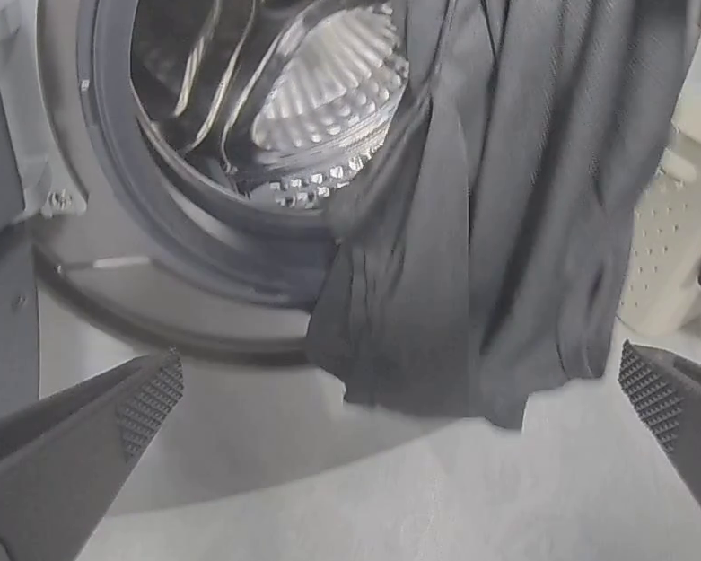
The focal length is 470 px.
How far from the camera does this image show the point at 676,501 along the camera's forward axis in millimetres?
539

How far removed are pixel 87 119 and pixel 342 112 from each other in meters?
0.417

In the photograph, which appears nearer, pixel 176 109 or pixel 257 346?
pixel 257 346

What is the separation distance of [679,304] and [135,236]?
29.87 inches

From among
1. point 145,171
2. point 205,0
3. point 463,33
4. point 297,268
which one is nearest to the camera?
point 463,33

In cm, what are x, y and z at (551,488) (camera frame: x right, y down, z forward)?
(24.0, 27.5, 56.4)

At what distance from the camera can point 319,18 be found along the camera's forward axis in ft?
1.526

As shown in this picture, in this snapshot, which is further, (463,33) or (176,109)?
(176,109)

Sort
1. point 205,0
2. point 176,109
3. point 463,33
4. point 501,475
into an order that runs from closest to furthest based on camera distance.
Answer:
point 463,33
point 205,0
point 176,109
point 501,475

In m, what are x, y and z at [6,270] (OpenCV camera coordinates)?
(-0.140, 0.005, 0.173)

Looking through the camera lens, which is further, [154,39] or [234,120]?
[234,120]

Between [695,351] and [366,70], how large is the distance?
2.407 feet

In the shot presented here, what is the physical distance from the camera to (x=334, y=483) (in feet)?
1.829

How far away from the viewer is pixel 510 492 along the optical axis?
1.843 feet

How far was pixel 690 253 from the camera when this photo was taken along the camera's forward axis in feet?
1.937

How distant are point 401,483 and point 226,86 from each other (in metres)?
0.504

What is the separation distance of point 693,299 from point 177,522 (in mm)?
777

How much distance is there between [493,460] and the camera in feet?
1.942

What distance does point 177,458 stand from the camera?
42.7 centimetres

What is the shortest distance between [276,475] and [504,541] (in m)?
0.265

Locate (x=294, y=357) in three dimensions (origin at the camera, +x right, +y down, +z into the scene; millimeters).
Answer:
(-42, 59, 366)

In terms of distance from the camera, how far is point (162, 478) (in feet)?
1.447

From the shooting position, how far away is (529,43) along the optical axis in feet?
0.484
